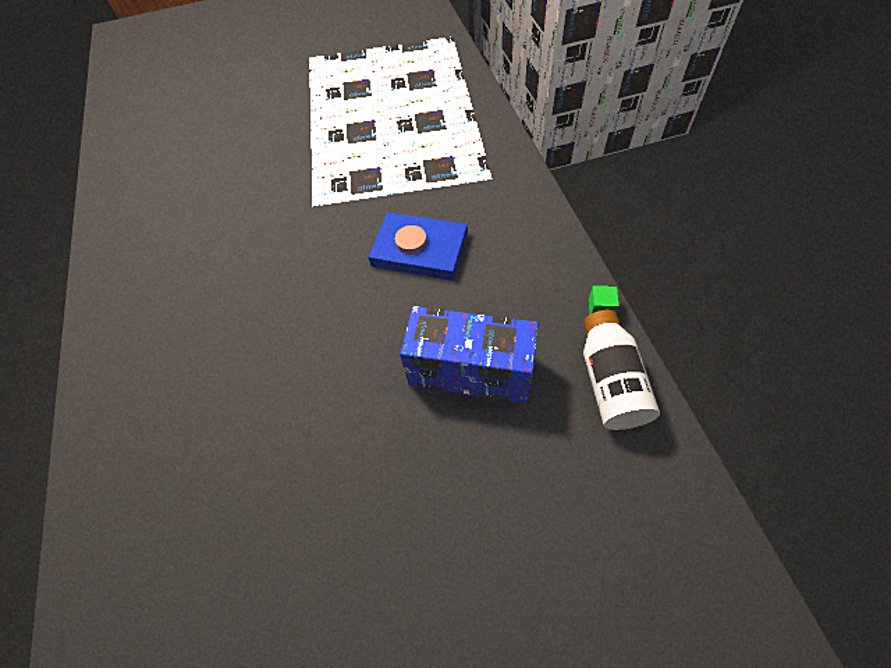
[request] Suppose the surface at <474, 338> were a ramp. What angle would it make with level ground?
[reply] 0 deg
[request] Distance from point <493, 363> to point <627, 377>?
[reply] 11 cm
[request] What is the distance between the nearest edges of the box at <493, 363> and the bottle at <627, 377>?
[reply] 4 cm
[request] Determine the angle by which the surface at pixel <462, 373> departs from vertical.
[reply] 0 deg
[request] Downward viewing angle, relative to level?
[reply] 60 deg
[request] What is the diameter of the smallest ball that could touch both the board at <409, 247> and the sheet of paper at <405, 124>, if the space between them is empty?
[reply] 4 cm
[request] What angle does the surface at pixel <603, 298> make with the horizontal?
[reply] 2 deg
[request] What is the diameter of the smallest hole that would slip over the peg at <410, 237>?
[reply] 3 cm
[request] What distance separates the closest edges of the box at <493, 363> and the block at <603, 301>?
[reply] 7 cm
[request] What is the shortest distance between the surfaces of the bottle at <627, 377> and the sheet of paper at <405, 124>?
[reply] 22 cm
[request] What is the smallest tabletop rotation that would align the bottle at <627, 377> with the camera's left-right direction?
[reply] 84 deg
